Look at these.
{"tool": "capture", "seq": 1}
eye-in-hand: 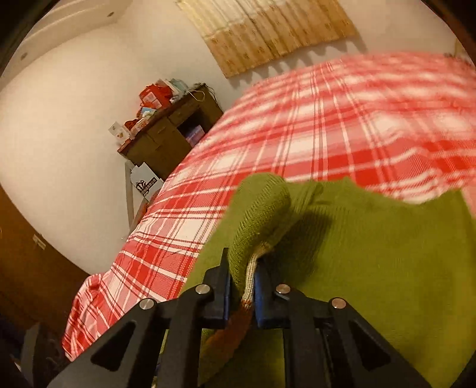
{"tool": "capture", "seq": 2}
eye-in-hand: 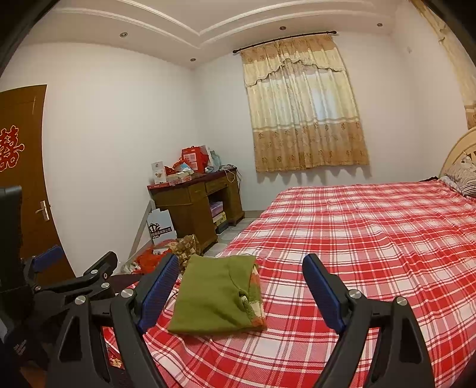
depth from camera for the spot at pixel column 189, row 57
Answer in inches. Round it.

82 in

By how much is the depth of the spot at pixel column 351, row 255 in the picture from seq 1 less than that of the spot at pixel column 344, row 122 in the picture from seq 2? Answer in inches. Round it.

66 in

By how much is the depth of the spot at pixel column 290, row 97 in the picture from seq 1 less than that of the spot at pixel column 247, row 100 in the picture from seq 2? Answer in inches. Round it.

70 in

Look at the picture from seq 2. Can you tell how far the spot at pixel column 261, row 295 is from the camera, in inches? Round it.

16 in

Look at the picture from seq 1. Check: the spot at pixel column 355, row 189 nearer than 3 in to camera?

No

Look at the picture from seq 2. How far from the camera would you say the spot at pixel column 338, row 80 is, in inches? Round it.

65 in

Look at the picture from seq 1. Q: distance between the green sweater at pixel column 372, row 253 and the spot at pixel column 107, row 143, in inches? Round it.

82 in

